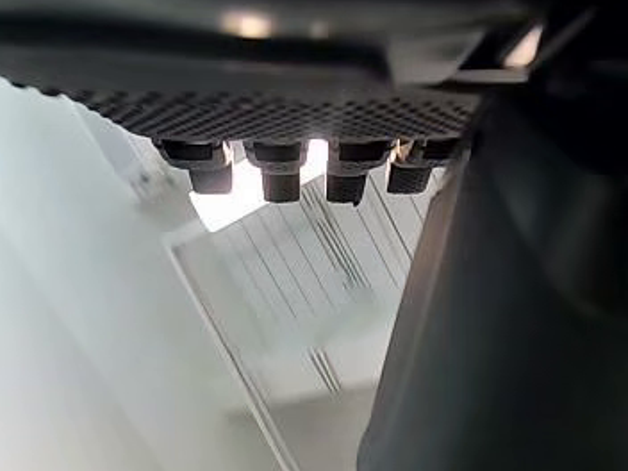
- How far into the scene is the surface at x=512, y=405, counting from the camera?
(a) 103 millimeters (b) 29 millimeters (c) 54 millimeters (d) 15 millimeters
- (c) 54 millimeters
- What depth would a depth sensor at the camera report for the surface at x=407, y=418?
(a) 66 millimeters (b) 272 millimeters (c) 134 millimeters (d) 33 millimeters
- (a) 66 millimeters
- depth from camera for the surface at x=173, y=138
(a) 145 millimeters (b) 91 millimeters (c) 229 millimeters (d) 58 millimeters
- (b) 91 millimeters
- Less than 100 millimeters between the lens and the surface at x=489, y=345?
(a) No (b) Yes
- (b) Yes
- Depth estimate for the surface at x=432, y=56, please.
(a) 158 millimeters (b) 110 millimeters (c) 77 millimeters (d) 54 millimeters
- (d) 54 millimeters
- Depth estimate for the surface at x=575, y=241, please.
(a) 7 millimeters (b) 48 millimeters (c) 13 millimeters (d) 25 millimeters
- (b) 48 millimeters
